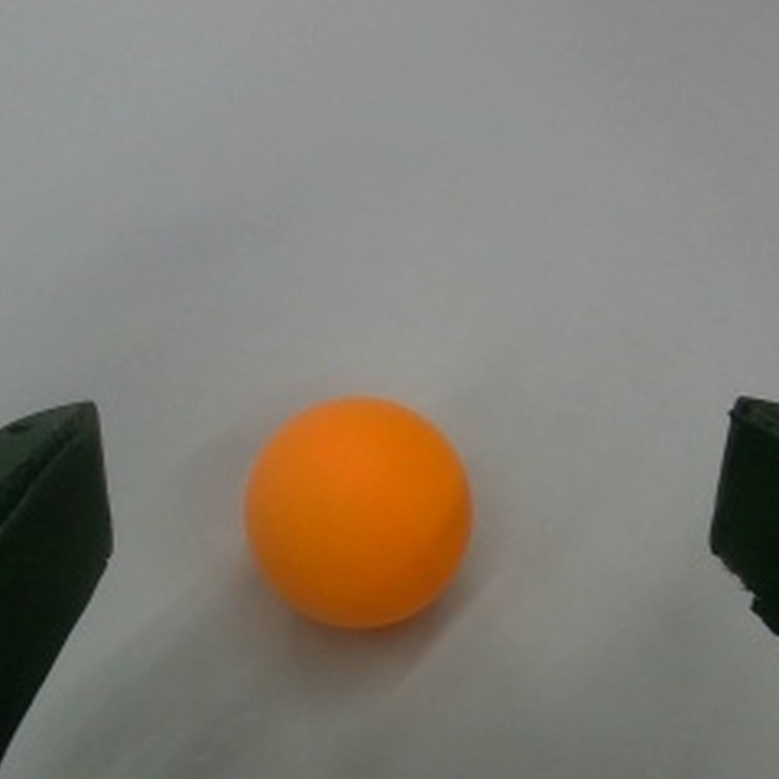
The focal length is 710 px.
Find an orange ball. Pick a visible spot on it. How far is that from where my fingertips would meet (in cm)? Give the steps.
Where the fingertips would meet: pixel (401, 436), depth ≈ 11.4 cm
Orange ball: pixel (358, 494), depth ≈ 11.1 cm
Ahead = object depth - fingertip depth = 11.1 - 11.4 = -0.3 cm
Right of the fingertips ≈ -0.7 cm
Down from the fingertips ≈ 0.9 cm
Straight-line distance = sqrt(ahead^2 + right^2 + down^2) = sqrt((-0.3)^2 + (-0.7)^2 + 0.9^2) = 1.2 cm
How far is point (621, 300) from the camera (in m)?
0.186
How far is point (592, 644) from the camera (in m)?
0.139
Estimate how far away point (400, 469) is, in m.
0.113
